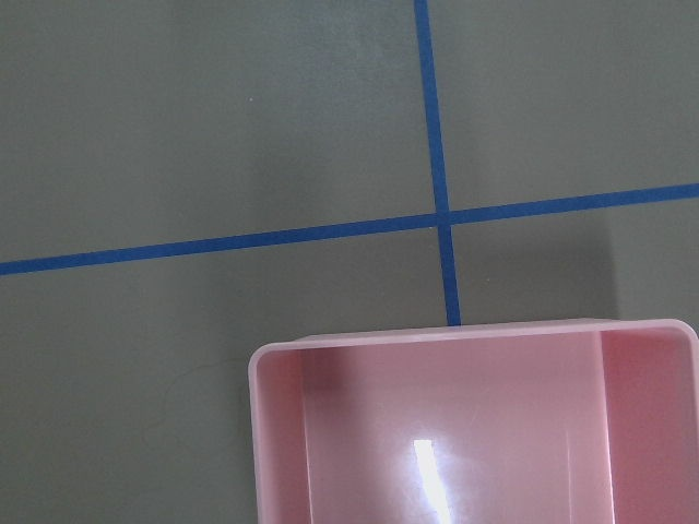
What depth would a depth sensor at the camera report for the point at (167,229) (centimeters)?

40.1cm

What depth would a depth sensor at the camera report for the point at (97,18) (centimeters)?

40.8cm

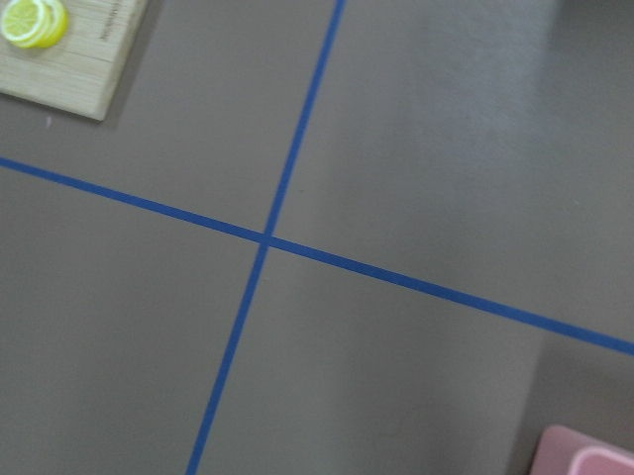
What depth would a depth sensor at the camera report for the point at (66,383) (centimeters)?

48.2cm

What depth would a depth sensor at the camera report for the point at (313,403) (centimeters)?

42.8cm

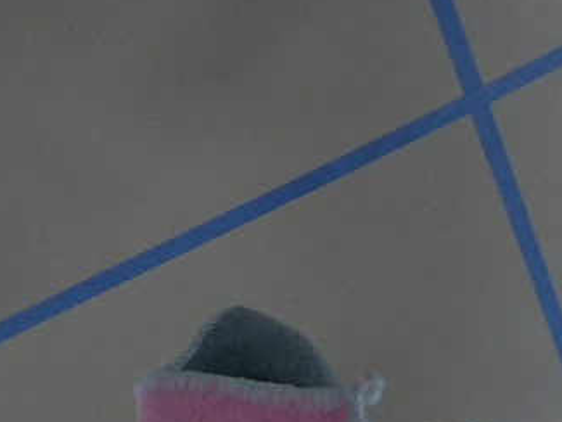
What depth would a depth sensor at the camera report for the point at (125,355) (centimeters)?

40.4cm

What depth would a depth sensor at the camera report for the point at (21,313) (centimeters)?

38.2cm

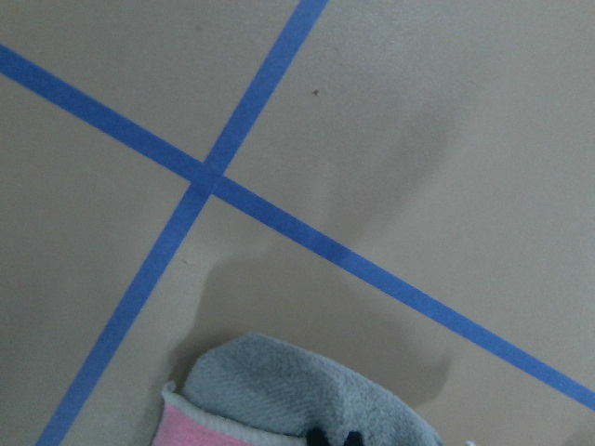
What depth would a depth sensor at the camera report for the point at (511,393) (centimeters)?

24.9cm

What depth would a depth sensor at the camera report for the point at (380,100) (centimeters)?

19.4cm

